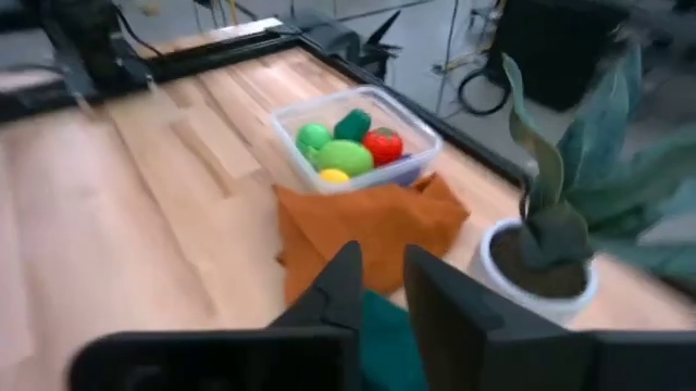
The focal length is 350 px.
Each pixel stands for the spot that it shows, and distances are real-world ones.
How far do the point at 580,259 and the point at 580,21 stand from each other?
2316 mm

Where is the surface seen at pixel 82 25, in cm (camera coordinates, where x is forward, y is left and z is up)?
(51.5, 38.8, 25.6)

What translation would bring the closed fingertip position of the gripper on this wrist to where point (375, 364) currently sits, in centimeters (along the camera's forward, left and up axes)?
(14.8, -1.2, -10.3)

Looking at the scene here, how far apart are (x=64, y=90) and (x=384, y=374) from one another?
651 millimetres

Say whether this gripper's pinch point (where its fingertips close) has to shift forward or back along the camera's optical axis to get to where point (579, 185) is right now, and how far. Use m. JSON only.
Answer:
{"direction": "forward", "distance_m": 0.126}

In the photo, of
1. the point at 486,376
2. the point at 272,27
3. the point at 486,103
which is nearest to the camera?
the point at 486,376

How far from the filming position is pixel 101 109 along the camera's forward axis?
0.567 m

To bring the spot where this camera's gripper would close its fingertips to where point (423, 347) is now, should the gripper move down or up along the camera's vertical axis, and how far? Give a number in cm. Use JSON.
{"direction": "down", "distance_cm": 1.8}

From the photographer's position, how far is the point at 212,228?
40.5cm

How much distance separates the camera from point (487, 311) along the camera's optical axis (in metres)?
0.066

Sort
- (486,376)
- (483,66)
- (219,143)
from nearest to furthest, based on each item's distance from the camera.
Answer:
(486,376), (219,143), (483,66)

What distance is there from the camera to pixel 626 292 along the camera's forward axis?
0.375 meters

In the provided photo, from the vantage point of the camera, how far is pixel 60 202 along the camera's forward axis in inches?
16.70

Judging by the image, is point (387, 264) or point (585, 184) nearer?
point (585, 184)

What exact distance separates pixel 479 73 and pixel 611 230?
2.550 m

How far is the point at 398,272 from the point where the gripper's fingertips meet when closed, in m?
0.255

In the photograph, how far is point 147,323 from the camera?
1.067 ft

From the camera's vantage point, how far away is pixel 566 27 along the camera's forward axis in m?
2.026

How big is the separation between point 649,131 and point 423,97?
4.484 ft

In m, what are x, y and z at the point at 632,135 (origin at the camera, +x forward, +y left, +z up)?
(2.091, -1.714, 0.382)

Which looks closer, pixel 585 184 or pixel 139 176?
pixel 585 184

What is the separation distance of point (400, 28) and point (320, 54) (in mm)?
2716

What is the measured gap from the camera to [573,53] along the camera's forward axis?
2.087 m

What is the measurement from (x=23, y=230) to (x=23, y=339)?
143mm

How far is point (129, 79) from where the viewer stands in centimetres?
58.8

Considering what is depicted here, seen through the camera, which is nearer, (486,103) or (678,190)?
(678,190)

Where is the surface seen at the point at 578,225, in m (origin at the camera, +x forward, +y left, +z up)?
(0.208, -0.138, -0.016)
